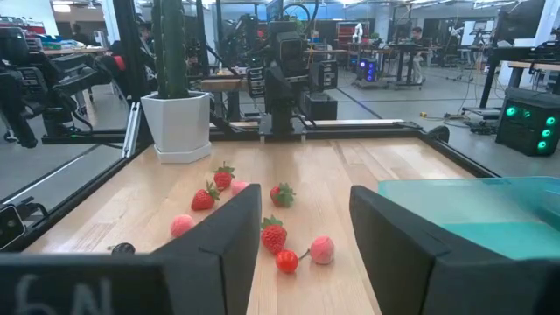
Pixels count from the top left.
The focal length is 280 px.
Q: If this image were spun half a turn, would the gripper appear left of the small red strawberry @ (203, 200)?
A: Yes
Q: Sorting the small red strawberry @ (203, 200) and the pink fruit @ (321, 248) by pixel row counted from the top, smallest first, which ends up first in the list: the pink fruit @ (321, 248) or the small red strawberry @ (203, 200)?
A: The small red strawberry
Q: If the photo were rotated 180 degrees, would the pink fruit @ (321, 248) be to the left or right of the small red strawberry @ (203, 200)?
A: Left
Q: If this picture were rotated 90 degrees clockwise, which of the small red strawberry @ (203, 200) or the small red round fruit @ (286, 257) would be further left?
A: The small red round fruit
